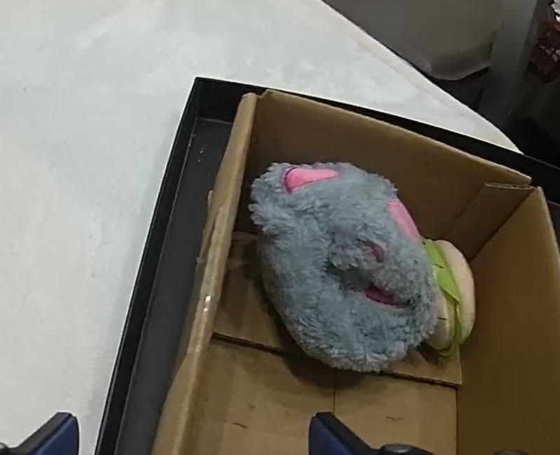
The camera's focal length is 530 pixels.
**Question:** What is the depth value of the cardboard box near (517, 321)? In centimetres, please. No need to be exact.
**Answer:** 23 centimetres

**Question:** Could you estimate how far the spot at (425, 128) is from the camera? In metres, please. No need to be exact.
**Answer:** 0.36 metres

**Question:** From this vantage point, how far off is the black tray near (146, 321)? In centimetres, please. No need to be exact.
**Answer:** 25 centimetres

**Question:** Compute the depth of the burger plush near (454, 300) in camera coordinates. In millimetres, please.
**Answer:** 241 millimetres

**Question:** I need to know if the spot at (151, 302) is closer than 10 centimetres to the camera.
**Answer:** nope

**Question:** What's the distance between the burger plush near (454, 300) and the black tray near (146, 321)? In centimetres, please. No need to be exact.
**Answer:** 15 centimetres

